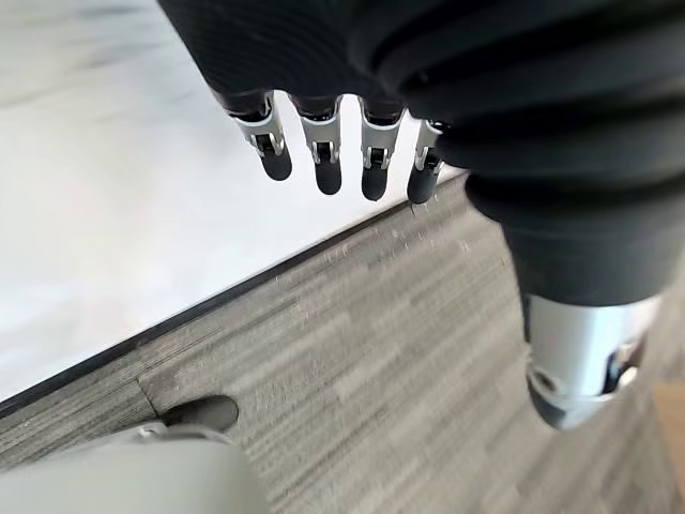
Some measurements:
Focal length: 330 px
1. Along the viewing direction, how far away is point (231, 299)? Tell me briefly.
I'd say 56.3 centimeters.
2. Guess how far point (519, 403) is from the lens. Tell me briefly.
It's 77.8 centimeters away.
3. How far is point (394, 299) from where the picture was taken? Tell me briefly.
About 69.0 centimeters.
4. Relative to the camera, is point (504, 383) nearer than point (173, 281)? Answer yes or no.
No
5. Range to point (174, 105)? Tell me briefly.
Close to 28.2 centimeters.
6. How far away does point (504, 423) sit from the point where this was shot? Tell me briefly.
Close to 74.9 centimeters.
